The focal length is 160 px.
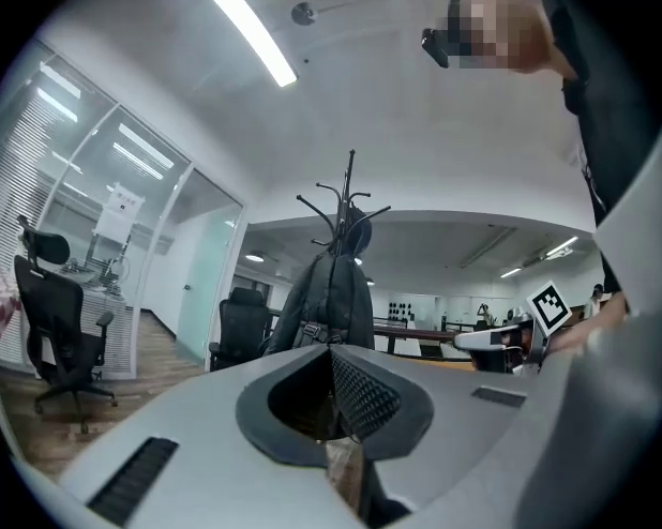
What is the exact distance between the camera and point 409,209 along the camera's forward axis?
153.5 cm

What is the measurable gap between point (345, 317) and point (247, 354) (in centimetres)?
153.6

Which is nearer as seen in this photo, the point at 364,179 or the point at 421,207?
the point at 421,207

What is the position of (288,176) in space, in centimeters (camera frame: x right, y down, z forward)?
(-66.7, -140.2, 233.0)

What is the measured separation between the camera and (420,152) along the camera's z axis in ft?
5.511

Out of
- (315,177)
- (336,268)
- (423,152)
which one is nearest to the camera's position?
(336,268)

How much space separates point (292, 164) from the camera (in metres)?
2.352

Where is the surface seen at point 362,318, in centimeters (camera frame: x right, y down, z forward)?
(8.4, 14.4, 41.3)

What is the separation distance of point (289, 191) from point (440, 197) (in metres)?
1.964

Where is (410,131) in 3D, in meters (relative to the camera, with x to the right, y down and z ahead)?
(1.040, -1.743, 1.630)

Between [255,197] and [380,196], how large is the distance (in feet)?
6.198

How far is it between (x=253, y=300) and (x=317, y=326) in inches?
59.47

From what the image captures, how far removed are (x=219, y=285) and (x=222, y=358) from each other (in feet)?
3.069

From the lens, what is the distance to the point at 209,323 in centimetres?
167.0

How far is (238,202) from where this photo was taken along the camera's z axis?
6.737 ft

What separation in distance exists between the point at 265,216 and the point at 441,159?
249.3 cm

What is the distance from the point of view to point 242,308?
1506 millimetres

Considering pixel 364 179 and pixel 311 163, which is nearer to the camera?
pixel 364 179

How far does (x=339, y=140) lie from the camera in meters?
1.947

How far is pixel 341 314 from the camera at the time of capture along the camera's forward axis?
394 millimetres

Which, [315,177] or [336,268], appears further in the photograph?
[315,177]

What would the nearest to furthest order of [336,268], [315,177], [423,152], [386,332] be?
[336,268]
[386,332]
[423,152]
[315,177]

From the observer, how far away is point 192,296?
1907 mm
